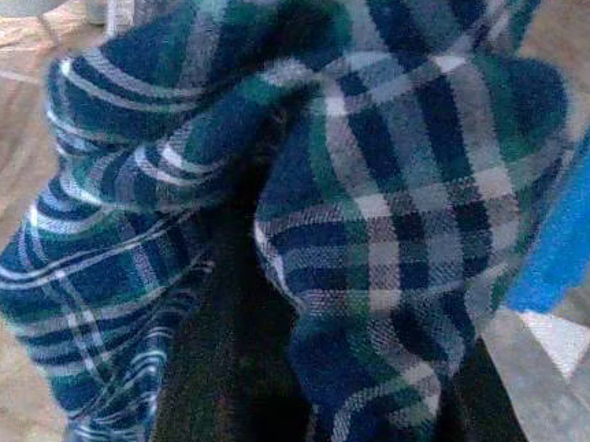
Which one is closer up, the surface at (96, 308) or the surface at (542, 348)?
1. the surface at (542, 348)
2. the surface at (96, 308)
-> 2. the surface at (96, 308)
distance camera the surface at (66, 363)
1. 36 millimetres
2. 72 millimetres
3. 103 millimetres
4. 51 millimetres
-> 3. 103 millimetres
Camera distance of the surface at (314, 286)?
1. 27 millimetres
2. 58 millimetres
-> 2. 58 millimetres
Measure the straight-line distance from the surface at (462, 36) to the surface at (542, 348).
1. 896 millimetres
2. 457 millimetres
-> 1. 896 millimetres
